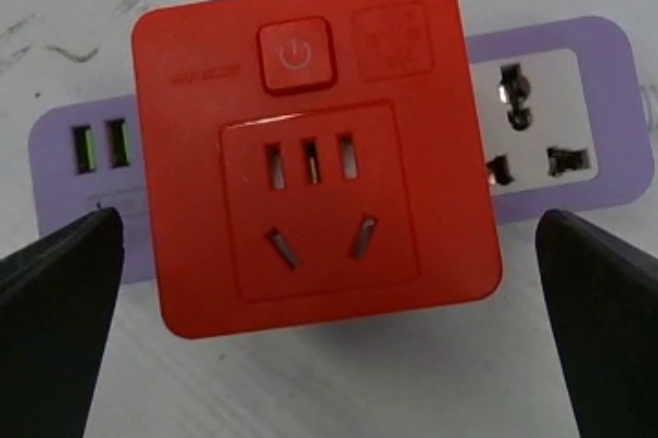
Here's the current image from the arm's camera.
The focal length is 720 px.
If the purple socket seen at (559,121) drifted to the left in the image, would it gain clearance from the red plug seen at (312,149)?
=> no
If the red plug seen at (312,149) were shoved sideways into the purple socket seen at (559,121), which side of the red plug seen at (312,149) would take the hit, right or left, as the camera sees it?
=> right
